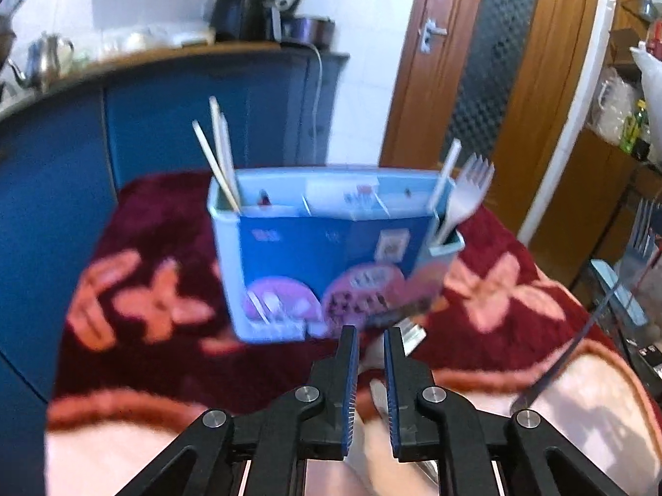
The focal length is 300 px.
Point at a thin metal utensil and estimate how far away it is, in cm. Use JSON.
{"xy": [469, 191], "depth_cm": 24.2}
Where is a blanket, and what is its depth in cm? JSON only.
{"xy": [150, 351], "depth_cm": 18.1}
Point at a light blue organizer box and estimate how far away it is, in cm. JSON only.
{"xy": [351, 285], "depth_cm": 20.4}
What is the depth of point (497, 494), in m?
0.043
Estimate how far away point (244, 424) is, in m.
0.068
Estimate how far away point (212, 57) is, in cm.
51.3
